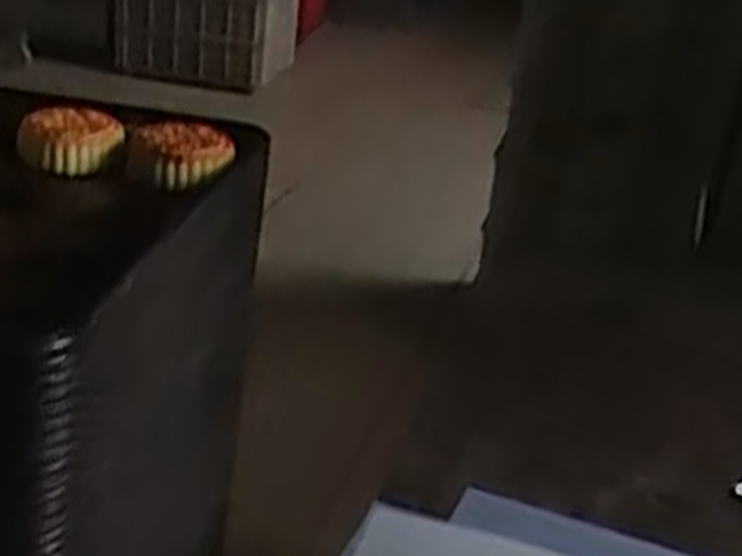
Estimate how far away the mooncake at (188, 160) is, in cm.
92.6
